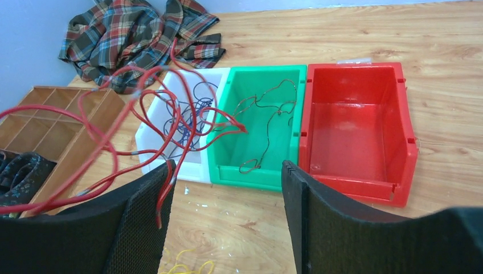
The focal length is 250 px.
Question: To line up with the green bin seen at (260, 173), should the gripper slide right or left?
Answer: right

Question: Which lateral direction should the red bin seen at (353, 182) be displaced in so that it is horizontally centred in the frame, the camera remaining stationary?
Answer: left

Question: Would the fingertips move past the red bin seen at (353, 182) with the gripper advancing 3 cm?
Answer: nope

